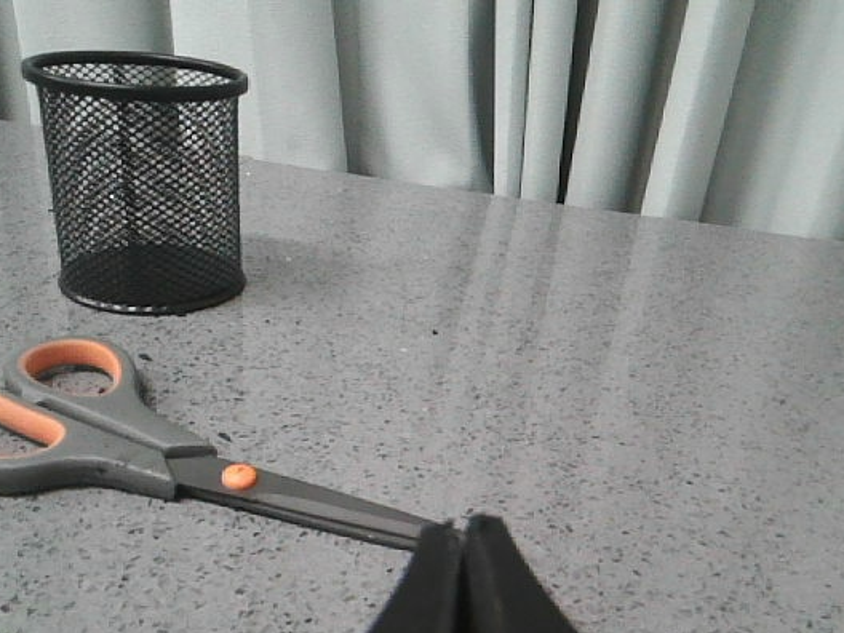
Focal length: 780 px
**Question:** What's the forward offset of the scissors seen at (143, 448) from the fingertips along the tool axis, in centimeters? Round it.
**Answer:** 12 cm

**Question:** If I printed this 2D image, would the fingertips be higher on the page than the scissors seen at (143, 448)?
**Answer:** no

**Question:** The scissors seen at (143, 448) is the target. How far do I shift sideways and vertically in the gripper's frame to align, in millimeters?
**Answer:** 99 mm left, 38 mm down

